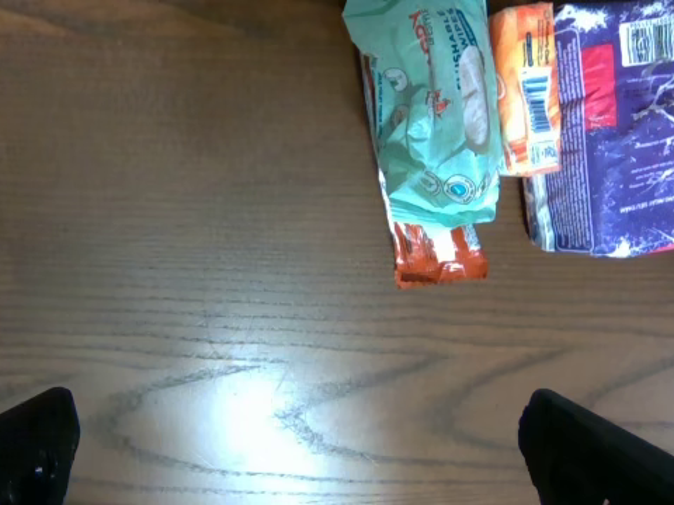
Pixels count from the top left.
<question>What's the distance to the surface at (172, 166) from the camera position?</question>
<answer>approx. 23.3 cm</answer>
<question>Using depth, how far is the surface at (566, 110) from the surface at (535, 284)?</question>
<answer>approx. 11.3 cm</answer>
<question>Which of the surface at (535, 284) and the surface at (42, 143) is at the front, depth-wise?</question>
<answer>the surface at (42, 143)</answer>
<question>quick q: the surface at (18, 202) under 10 cm from the cam?</question>
<answer>nope</answer>
<question>Find the depth of the surface at (645, 79).</question>
<answer>approx. 21.2 cm</answer>
<question>What's the depth of the surface at (312, 382) in this frame?</question>
<answer>approx. 27.5 cm</answer>
<question>Could you estimate how far the surface at (566, 110) is from the camera?</question>
<answer>approx. 21.9 cm</answer>
